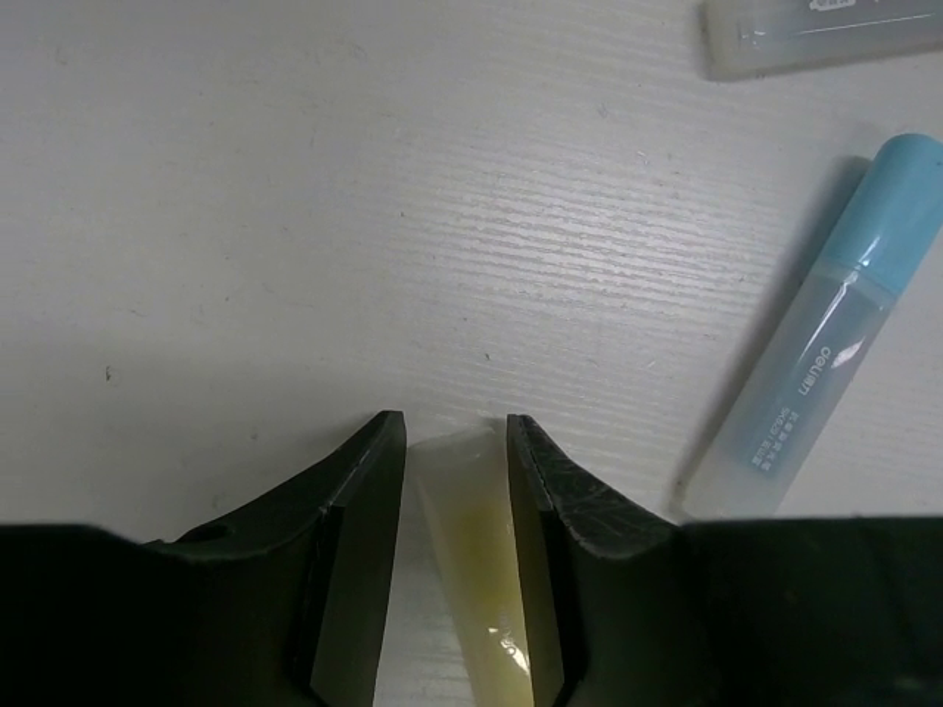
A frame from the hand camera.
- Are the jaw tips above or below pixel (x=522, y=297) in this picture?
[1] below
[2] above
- [1]
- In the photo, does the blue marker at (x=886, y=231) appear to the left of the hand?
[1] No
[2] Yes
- [1]
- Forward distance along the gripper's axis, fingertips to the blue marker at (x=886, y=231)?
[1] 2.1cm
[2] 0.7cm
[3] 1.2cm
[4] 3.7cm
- [4]
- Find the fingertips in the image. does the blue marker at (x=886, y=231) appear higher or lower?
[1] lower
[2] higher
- [2]
